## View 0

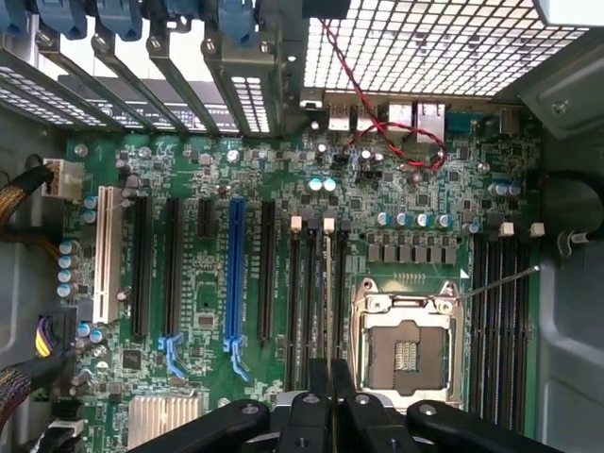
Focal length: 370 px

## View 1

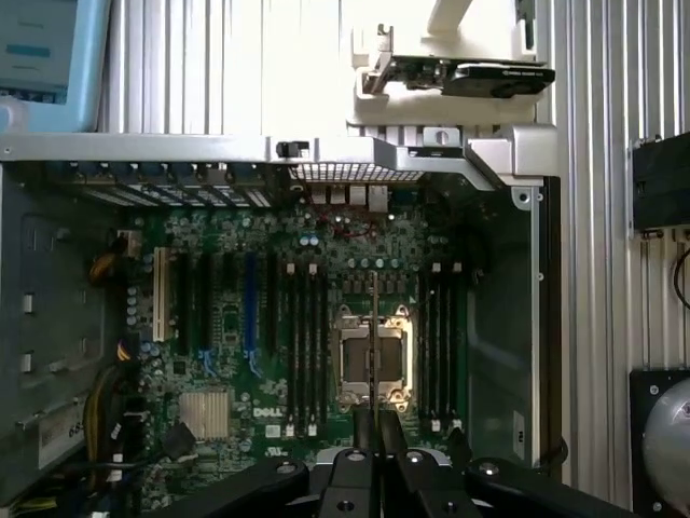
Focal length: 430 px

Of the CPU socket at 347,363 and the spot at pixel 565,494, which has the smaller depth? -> The spot at pixel 565,494
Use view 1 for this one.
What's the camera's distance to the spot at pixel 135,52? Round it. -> 42 centimeters
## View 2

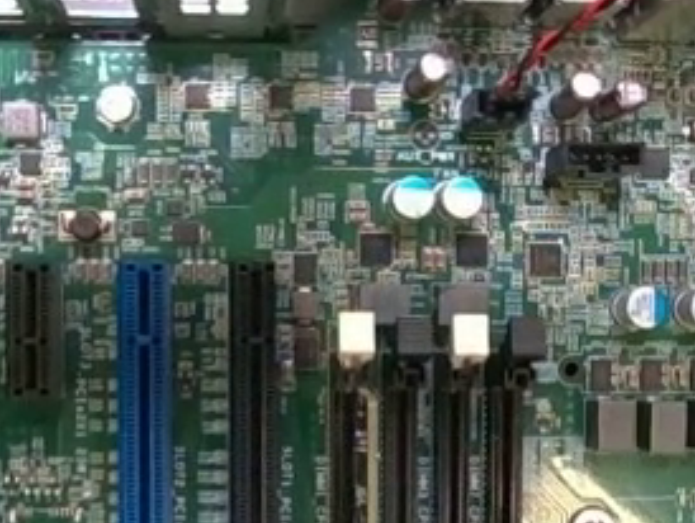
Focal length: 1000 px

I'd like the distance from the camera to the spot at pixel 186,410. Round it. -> 19 centimeters
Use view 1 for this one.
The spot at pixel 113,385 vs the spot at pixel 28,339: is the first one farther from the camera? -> Yes
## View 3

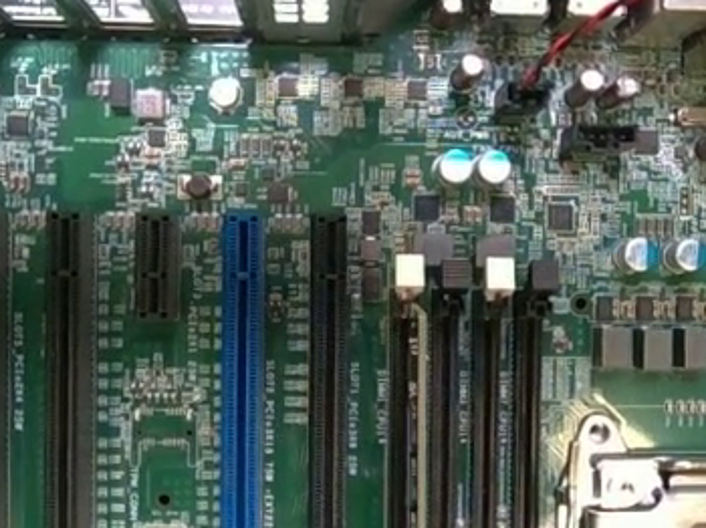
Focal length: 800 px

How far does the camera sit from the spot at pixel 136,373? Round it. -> 19 centimeters
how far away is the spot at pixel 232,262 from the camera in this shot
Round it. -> 19 centimeters
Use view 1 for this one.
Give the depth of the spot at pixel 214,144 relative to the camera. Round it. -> 26 centimeters
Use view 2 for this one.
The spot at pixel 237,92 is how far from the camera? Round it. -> 20 centimeters
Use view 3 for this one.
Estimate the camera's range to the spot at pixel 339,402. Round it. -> 19 centimeters
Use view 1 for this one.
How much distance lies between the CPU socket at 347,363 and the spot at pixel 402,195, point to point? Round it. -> 17 centimeters
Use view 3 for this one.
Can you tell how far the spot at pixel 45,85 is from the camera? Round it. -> 20 centimeters
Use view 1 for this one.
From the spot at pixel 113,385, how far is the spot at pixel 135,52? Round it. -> 32 centimeters
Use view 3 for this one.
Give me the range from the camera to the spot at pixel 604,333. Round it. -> 19 centimeters
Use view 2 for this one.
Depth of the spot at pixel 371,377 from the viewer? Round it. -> 19 centimeters
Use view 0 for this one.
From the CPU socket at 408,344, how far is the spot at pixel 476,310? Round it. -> 5 centimeters
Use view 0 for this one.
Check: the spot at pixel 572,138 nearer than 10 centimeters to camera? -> No
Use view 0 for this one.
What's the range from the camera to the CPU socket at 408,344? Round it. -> 25 centimeters
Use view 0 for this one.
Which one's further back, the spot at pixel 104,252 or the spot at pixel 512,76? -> The spot at pixel 104,252
